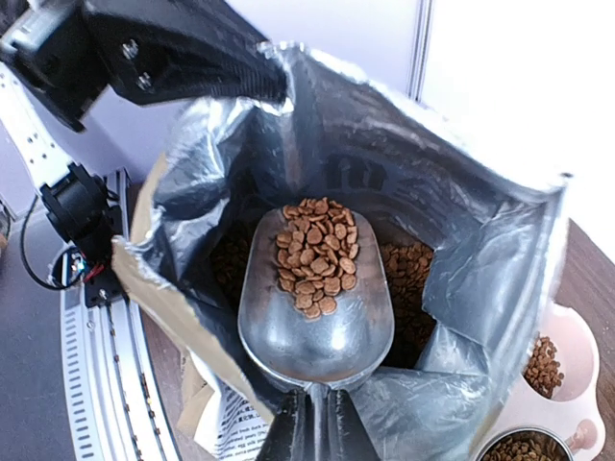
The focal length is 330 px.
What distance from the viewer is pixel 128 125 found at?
0.530 metres

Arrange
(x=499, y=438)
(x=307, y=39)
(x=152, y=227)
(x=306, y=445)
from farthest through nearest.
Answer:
(x=307, y=39), (x=499, y=438), (x=152, y=227), (x=306, y=445)

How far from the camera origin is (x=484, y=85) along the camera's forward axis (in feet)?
1.940

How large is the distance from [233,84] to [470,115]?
27.64 inches

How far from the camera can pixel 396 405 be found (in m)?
0.103

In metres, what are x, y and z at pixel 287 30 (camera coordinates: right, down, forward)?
(-0.048, -0.383, 0.551)

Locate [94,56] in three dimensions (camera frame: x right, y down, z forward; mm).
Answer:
(-88, -69, 98)

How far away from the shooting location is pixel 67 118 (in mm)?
112

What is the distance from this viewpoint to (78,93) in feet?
0.346

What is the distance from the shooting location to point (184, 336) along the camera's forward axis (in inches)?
3.99

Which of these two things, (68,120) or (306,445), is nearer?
(306,445)

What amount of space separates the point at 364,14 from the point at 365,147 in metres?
0.631

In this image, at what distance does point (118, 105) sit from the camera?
0.495 m

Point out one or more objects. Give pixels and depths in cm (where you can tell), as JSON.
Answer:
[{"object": "metal scoop", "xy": [312, 308], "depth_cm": 14.9}, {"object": "pink double bowl", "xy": [572, 379], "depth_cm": 27.4}, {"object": "open foil-lined bag", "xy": [480, 240]}, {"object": "pet food", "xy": [315, 254], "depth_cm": 16.5}]

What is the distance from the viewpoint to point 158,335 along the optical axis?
0.353 m

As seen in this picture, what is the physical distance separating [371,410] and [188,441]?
0.893ft

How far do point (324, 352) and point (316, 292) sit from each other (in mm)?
33

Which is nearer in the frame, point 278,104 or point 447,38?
point 278,104
